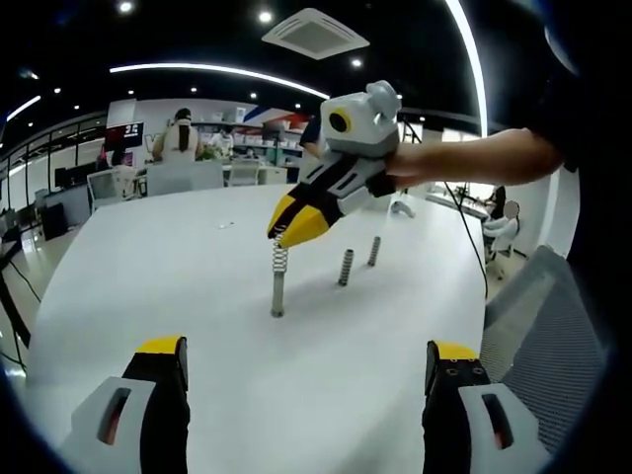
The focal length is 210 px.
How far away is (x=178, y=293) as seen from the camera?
0.239 m

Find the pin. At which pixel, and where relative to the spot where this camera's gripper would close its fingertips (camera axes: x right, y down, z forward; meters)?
(278, 294), offset (-0.042, -0.002, 0.114)

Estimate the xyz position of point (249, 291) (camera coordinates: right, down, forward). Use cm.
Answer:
(-8.8, 6.5, 27.4)

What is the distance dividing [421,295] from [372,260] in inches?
4.73

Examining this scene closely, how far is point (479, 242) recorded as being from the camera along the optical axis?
65.8cm

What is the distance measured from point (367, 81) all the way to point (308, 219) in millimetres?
4822

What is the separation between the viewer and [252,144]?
13.753 ft

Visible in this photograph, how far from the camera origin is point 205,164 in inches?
42.13

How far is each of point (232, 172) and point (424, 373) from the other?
3.111 m

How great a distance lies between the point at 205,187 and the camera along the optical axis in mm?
1095

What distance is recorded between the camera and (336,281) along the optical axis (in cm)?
32.4

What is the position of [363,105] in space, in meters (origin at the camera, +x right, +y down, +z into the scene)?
(0.047, -0.129, 0.158)

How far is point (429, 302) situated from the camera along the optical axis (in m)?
0.286

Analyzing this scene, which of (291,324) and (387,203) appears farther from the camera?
(387,203)

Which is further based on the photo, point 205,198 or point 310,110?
point 310,110

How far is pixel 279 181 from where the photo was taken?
3.243 m

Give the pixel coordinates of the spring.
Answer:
(280, 256)

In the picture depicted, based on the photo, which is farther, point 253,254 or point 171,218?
point 171,218

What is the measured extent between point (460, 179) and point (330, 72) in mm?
4617
